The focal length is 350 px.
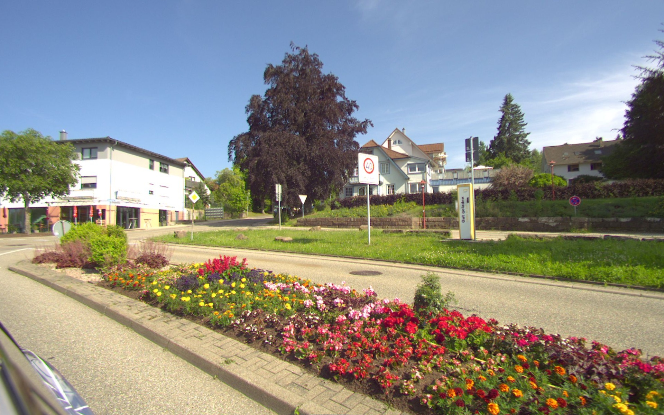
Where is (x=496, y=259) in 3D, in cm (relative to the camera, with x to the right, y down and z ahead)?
(422, 130, 860)

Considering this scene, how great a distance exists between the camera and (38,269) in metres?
8.40

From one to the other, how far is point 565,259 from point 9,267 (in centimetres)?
1403

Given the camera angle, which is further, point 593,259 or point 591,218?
point 591,218

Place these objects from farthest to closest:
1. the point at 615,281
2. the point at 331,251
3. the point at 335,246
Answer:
the point at 335,246, the point at 331,251, the point at 615,281

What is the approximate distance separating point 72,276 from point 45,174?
27156mm

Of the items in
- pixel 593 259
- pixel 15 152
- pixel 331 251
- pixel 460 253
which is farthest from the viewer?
pixel 15 152

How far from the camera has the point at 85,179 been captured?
1370 inches

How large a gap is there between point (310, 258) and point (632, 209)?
24571 millimetres

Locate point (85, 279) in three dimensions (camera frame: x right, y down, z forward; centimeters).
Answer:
(-509, 150, 729)

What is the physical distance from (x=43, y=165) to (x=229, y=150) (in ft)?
48.4

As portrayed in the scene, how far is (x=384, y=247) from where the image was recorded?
38.5ft

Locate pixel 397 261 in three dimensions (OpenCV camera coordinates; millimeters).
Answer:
(2030, 1542, 9913)

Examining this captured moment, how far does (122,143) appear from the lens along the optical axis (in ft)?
117

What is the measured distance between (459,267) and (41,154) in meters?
31.8

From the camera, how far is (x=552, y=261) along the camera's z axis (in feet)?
27.1

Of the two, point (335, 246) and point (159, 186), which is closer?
point (335, 246)

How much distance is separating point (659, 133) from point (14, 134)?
65.7 metres

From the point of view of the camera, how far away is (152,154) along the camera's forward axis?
131 feet

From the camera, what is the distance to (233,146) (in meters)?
34.2

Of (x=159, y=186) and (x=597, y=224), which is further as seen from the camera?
(x=159, y=186)

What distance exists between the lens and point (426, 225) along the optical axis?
1040 inches

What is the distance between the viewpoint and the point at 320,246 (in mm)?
13174
